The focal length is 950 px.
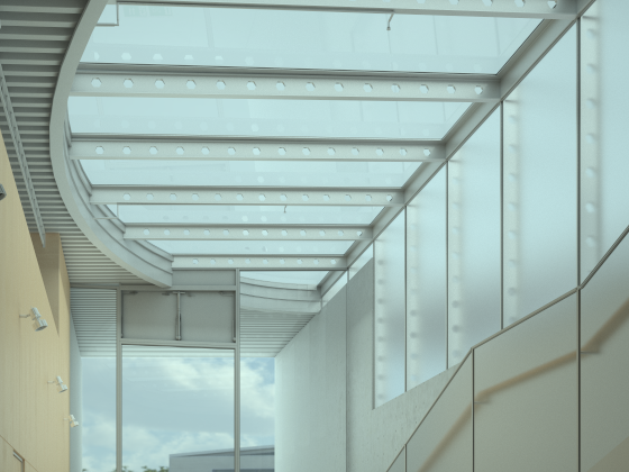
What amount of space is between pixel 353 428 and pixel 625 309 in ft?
38.4

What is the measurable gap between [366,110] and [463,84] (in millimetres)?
1175

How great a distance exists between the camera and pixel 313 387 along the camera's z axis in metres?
16.6

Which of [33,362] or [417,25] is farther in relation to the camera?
[417,25]

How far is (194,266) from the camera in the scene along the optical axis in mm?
16824

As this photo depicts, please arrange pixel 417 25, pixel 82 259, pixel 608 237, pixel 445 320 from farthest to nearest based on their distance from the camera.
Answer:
pixel 82 259 > pixel 445 320 > pixel 417 25 > pixel 608 237

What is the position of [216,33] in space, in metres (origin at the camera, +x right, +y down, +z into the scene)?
(-0.89, -1.73, 9.67)

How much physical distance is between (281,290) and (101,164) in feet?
17.0

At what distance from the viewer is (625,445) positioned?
4.46 meters

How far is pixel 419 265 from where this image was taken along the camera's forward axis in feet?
43.7

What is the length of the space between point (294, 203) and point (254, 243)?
8.88ft

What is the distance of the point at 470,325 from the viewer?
36.7 ft

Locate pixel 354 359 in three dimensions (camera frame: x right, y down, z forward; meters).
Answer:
(0.68, 2.00, 16.32)

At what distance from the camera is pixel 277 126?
466 inches

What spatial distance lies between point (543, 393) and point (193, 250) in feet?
38.2

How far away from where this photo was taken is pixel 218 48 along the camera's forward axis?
32.7ft

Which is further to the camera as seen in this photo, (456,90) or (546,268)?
(456,90)

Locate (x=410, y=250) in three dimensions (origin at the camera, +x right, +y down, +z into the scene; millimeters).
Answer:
(1324, 207, 13787)

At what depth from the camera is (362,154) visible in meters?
12.4

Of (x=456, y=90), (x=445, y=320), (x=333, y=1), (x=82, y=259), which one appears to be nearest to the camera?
(x=333, y=1)

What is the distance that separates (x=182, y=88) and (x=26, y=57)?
1.88 meters

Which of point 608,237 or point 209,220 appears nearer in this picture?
point 608,237

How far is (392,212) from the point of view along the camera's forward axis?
14765mm
